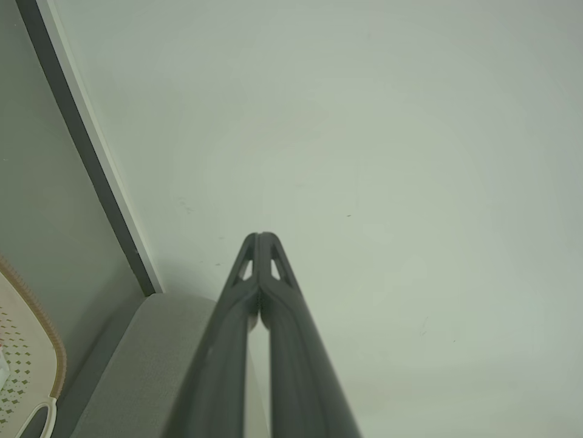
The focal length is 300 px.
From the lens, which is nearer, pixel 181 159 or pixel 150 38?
pixel 150 38

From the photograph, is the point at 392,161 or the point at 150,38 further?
the point at 392,161

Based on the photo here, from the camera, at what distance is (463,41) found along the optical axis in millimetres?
526

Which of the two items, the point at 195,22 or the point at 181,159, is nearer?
the point at 195,22

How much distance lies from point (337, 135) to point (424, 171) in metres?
0.18

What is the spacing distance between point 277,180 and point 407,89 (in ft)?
0.96

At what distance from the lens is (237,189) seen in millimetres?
642

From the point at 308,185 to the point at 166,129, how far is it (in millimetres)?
312

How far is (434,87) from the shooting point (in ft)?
1.84

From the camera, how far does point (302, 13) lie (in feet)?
1.62

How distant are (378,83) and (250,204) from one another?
1.127 ft

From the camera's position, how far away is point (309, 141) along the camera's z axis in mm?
602

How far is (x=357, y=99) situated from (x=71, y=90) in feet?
1.76

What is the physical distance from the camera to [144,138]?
0.57 m

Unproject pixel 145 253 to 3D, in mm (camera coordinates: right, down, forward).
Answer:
(-365, 87, 697)

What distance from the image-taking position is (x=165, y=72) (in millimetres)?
515

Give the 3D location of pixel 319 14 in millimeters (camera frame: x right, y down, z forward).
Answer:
(45, -336, 498)

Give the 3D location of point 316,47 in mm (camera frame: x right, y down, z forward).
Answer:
(43, -295, 522)

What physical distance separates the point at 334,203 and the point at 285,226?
0.12 meters

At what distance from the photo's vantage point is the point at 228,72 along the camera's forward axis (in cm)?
52.8

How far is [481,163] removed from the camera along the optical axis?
1.916ft
